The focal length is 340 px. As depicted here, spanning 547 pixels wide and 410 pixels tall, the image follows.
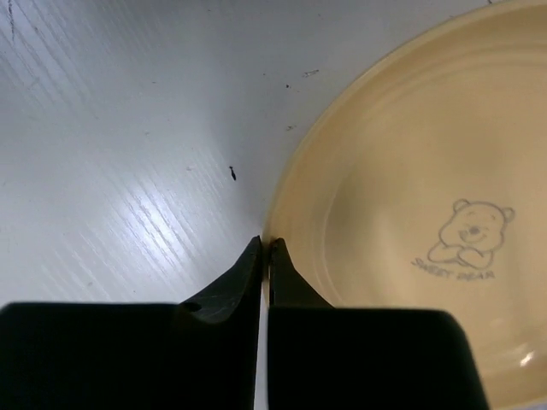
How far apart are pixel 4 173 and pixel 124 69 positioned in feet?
0.225

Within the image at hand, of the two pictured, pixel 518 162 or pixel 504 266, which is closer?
pixel 518 162

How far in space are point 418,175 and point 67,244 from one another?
0.535 feet

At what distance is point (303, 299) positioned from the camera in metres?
0.082

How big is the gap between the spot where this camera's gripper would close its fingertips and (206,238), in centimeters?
3.2

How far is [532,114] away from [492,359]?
13.9 cm

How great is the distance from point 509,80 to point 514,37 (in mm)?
16

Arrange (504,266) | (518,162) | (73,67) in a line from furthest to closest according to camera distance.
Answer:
1. (504,266)
2. (518,162)
3. (73,67)

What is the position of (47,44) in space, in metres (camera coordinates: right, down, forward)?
(-0.085, -0.057, 0.121)

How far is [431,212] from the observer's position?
154mm

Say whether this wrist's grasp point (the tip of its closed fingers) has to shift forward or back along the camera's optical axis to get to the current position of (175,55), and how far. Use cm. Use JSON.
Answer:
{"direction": "back", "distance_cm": 2.2}

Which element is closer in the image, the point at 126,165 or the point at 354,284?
the point at 126,165

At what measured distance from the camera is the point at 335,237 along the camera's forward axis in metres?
0.162

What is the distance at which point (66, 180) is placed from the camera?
0.467ft

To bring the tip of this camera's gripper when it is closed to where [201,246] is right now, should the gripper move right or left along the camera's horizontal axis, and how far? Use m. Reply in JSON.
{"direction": "left", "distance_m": 0.033}

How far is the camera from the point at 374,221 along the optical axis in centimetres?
15.7

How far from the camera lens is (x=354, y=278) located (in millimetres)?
169

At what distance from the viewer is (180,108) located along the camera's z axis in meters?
0.135

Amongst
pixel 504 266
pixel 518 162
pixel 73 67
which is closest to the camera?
pixel 73 67

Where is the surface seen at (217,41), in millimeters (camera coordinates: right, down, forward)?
(-24, -61, 127)

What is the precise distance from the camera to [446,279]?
0.170 meters

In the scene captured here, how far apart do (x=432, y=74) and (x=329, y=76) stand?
42 millimetres

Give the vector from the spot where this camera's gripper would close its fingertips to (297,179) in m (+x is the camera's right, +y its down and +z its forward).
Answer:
(0.013, -0.029, 0.002)

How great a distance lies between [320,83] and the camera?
137 mm

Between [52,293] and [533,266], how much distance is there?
242 mm

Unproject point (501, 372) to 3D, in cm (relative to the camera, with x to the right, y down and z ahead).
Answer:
(12.8, 9.9, 19.3)
